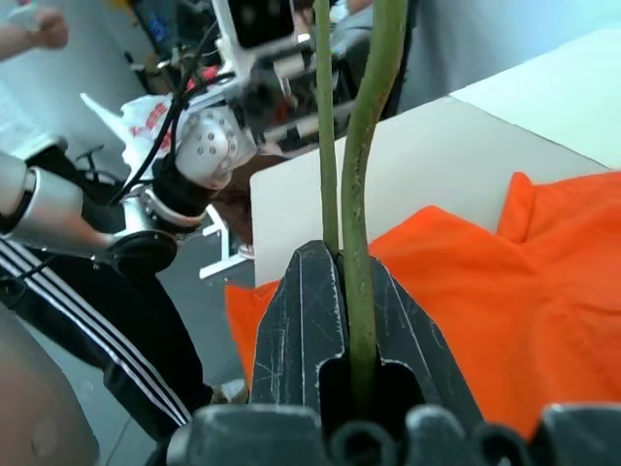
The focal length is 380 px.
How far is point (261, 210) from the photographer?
57.5 cm

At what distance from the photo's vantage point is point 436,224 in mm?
351

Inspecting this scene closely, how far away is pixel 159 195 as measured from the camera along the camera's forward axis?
0.352 m

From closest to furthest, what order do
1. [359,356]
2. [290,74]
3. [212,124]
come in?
[359,356] < [290,74] < [212,124]

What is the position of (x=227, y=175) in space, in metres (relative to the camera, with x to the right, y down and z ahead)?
(-0.068, -0.050, 0.336)

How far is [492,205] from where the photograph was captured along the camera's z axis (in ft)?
1.250

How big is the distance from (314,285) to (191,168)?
0.280m

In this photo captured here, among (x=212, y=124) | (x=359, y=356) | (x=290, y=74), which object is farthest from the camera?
(x=212, y=124)

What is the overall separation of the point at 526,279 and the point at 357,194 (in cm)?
25.5

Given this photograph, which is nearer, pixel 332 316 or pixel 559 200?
pixel 332 316

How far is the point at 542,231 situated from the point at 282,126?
22.8 cm

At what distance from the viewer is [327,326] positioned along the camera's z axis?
62 mm

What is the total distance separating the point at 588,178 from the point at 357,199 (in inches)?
14.75

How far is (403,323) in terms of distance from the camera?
65 millimetres

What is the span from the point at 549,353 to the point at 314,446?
23.6 centimetres

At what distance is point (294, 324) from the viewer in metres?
0.063

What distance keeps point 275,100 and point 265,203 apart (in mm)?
370

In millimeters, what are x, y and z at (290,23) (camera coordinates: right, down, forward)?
(-8, -118, 215)

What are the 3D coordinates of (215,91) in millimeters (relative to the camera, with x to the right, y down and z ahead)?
(-69, -109, 296)

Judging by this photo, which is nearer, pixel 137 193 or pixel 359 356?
pixel 359 356

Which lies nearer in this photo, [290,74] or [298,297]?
[298,297]

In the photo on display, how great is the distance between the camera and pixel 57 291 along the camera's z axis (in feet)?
2.079

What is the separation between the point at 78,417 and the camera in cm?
27.8
